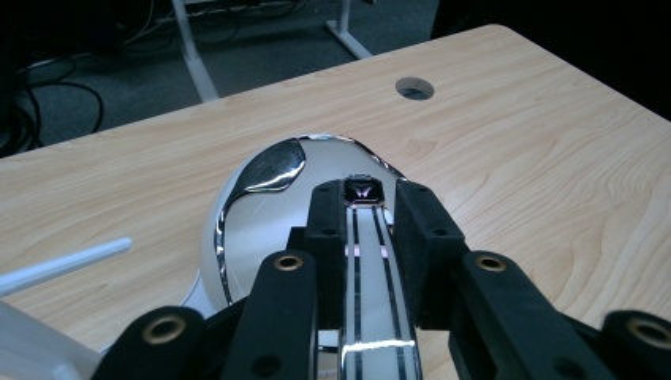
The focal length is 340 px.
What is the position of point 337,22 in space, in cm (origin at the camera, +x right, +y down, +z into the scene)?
(2.0, -83.5, 171.2)

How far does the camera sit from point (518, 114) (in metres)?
0.416

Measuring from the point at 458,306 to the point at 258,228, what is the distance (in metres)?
0.115

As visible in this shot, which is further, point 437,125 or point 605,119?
point 605,119

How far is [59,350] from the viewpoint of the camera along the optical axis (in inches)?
5.57

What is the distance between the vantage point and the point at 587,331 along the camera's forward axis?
6.3 centimetres

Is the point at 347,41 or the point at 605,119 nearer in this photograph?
the point at 605,119

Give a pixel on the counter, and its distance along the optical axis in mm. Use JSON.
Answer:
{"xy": [538, 174], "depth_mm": 355}

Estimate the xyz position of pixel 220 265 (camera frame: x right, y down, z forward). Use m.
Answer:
(-0.052, 0.035, 0.158)

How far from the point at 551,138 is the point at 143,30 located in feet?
5.982

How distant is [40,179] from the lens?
30.8 cm

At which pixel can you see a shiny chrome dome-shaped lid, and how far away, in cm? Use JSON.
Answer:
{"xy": [272, 198], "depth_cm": 17.3}

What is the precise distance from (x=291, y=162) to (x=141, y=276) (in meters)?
0.166

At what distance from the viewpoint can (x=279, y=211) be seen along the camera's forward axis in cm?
17.2

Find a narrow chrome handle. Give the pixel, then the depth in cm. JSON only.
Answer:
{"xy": [372, 269], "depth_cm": 8.7}

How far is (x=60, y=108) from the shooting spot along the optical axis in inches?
52.45

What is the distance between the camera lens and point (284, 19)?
185.0 cm

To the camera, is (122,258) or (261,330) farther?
(122,258)

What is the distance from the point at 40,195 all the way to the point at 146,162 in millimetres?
88

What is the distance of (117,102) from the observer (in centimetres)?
137.0
